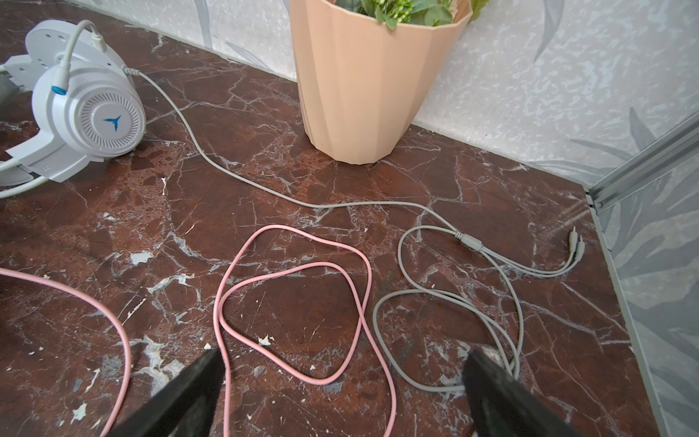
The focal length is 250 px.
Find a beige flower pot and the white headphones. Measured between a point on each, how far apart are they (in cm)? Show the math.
Beige flower pot: pixel (367, 69), depth ≈ 23.9 cm
White headphones: pixel (86, 102), depth ≈ 25.3 cm
Gap across the image ≈ 28.9 cm
Depth gap = 25.3 − 23.9 = 1.4 cm
Total distance = √(gap across the image² + depth gap²) = √(28.9² + 1.4²) = 28.9 cm
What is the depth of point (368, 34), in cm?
21.5
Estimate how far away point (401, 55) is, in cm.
22.9
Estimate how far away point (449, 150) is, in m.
0.428
